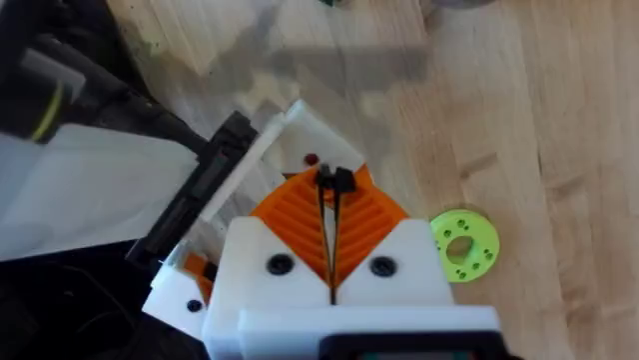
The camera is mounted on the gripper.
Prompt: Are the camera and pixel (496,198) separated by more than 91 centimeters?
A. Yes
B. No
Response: B

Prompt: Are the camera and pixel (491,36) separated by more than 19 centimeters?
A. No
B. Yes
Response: B

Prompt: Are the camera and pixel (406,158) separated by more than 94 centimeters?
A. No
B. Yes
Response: A

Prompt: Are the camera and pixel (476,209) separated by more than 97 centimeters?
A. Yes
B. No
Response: B

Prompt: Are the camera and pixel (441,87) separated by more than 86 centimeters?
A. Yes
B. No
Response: B

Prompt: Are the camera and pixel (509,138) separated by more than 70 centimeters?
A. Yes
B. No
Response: B

